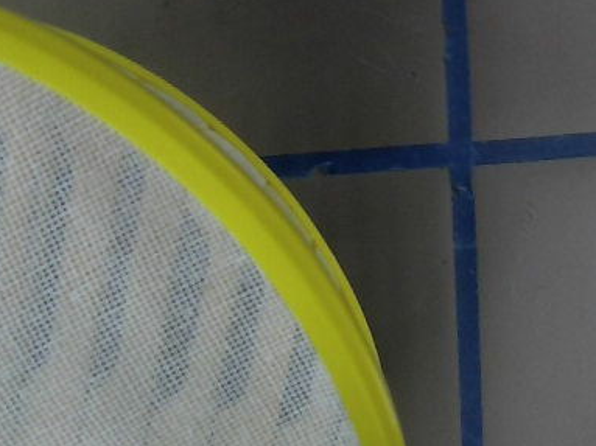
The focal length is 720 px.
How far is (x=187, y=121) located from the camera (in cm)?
10.7

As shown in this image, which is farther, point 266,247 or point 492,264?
point 492,264

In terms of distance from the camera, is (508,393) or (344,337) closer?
(344,337)

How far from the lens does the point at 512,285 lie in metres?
0.307

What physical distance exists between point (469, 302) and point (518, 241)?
0.110 ft

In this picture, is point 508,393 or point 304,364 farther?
point 508,393

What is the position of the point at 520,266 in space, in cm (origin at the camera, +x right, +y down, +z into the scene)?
(9.6, 1.9, 30.6)

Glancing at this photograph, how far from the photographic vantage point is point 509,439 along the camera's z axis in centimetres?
31.6

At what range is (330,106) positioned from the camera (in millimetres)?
297

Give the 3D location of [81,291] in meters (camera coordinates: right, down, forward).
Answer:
(-0.047, 0.015, 0.160)

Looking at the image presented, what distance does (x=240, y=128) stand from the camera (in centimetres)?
29.7

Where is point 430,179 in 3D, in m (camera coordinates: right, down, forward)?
(0.055, -0.018, 0.301)

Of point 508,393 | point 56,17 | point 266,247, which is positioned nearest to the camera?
point 266,247

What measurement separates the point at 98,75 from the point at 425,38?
21.2 cm

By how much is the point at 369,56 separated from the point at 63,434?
0.192 m

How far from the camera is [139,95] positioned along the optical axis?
0.105 meters

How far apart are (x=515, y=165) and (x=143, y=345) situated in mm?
195

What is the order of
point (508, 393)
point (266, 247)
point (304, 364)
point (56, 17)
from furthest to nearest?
1. point (508, 393)
2. point (56, 17)
3. point (304, 364)
4. point (266, 247)

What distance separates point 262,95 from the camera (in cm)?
29.6

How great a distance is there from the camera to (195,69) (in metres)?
0.294

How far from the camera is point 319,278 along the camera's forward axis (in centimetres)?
10.7

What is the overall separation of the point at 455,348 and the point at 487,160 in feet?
0.270
